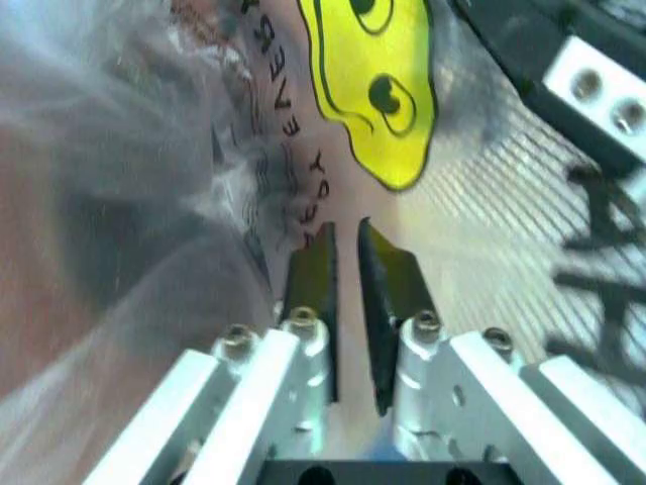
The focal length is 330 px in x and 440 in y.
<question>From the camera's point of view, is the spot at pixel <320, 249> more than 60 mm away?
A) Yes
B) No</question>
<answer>A</answer>
